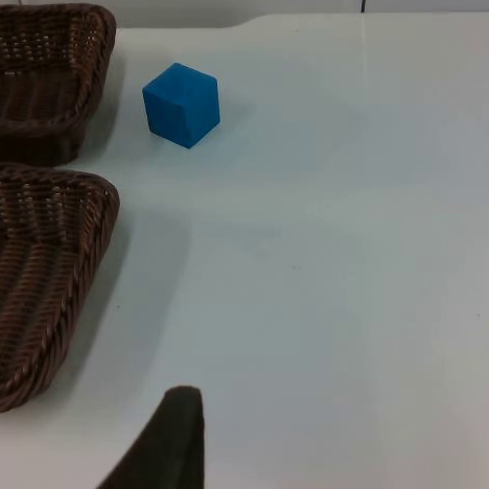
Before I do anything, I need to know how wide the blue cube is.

3.0 inches.

